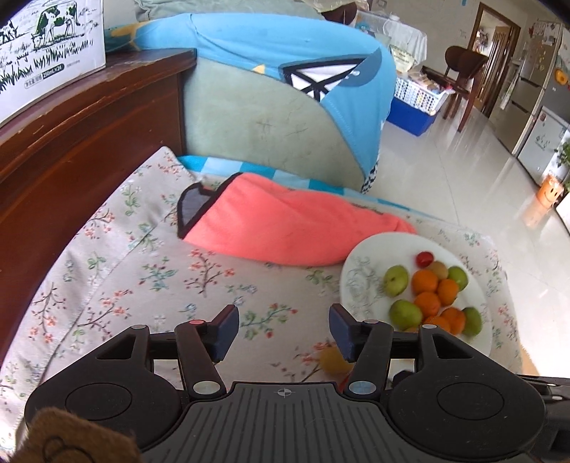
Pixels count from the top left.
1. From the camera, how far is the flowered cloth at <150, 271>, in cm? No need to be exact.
25 centimetres
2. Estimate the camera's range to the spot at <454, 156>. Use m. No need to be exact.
1.41 metres
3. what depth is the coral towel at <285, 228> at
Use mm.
287 millimetres
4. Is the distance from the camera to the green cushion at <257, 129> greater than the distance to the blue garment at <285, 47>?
yep
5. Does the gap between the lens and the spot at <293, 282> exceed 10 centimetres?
yep
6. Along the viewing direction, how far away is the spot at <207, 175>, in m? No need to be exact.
0.38 metres
